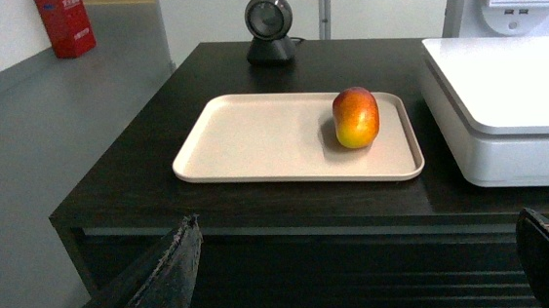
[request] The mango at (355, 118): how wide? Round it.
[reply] Just about 6 centimeters.
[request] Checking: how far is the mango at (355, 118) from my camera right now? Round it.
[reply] That's 48 centimeters.
